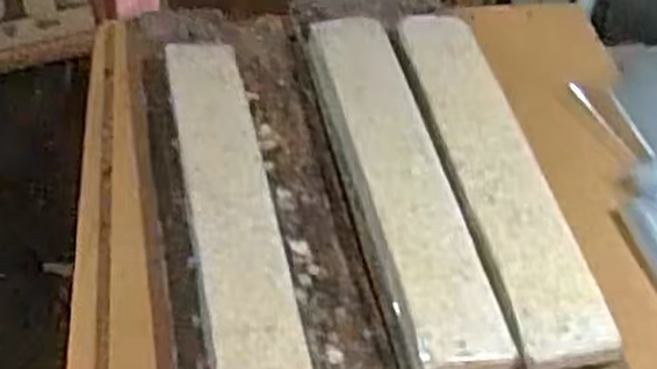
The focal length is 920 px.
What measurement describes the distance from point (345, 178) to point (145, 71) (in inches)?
8.81

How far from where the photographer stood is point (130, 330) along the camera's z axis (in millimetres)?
688

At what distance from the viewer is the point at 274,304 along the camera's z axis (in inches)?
25.59

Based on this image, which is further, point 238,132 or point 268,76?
point 268,76

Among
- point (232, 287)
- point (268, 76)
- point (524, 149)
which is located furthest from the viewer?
point (268, 76)

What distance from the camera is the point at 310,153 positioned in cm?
79.9

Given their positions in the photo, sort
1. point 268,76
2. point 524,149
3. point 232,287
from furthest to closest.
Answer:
point 268,76 > point 524,149 > point 232,287

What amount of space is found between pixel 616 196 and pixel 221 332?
382 millimetres

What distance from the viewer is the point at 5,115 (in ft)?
6.622

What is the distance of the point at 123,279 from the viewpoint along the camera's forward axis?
71.9 centimetres

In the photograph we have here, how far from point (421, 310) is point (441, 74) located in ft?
0.928

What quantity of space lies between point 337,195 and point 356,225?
1.43 inches

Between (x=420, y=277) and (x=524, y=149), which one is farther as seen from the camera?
(x=524, y=149)

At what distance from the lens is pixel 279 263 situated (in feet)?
2.217

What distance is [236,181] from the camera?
28.47 inches

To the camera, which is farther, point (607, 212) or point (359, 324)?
point (607, 212)

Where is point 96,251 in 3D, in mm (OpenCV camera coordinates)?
(-187, 53, 740)

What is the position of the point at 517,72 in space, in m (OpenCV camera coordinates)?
(0.208, -0.125, 1.020)

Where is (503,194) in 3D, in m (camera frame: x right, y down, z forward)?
(0.137, 0.007, 0.736)

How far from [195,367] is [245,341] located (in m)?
0.056

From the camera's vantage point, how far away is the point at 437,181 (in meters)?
0.744

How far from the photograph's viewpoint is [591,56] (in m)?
0.962

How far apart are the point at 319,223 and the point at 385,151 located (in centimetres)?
8.0
